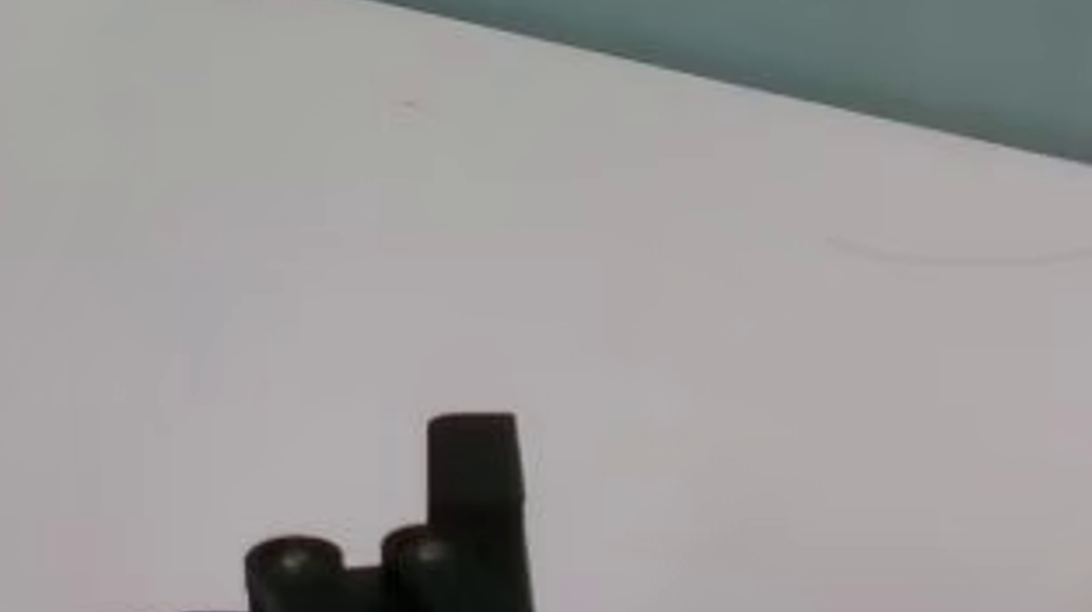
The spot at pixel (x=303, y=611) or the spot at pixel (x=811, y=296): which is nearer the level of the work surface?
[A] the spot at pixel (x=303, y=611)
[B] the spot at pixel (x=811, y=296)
[B] the spot at pixel (x=811, y=296)
